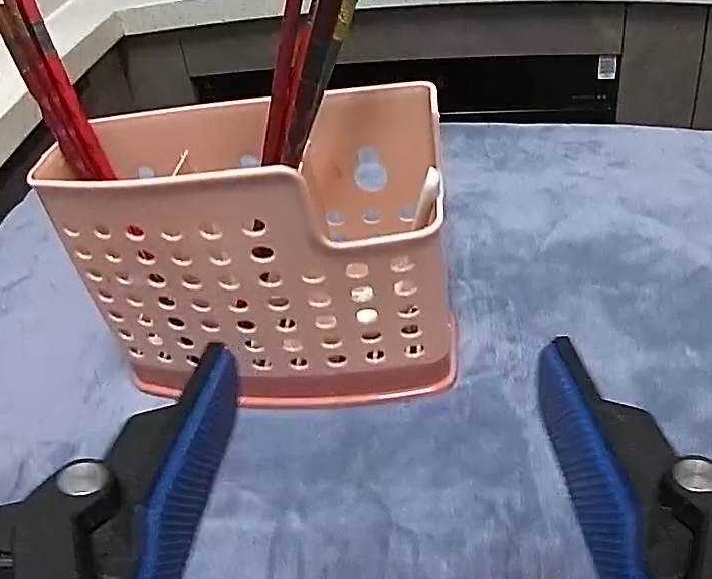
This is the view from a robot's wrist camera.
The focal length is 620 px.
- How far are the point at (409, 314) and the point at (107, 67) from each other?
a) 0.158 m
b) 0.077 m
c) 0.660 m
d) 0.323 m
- c
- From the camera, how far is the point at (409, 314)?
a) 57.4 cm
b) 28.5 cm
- b
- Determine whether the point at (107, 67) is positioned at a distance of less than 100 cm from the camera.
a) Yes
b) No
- a
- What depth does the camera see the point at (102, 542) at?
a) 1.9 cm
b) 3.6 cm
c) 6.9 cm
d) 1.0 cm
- c
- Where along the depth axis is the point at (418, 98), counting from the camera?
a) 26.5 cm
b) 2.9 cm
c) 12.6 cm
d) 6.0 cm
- a
